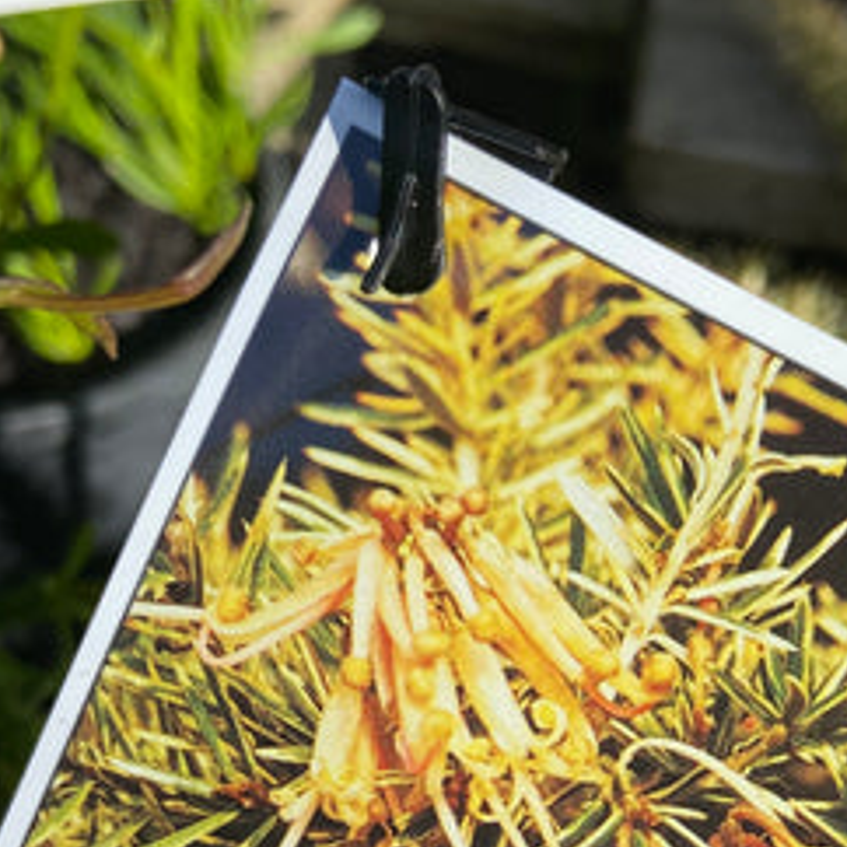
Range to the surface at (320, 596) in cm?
21.8 cm.
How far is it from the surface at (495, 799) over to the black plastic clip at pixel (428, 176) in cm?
4.9 cm.
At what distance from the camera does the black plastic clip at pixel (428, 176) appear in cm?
20.2 cm.
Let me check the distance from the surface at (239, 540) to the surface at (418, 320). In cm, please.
2.3 cm.
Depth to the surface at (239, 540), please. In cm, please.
21.8 cm.
